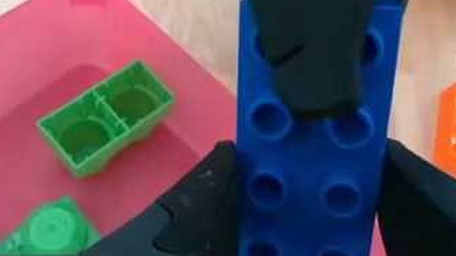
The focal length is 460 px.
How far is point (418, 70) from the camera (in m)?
0.364
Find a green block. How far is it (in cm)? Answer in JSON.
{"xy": [118, 110], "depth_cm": 24.6}
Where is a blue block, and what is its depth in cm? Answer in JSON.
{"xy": [308, 162], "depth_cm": 9.8}
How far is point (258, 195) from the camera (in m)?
0.102
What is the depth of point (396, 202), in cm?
8.8
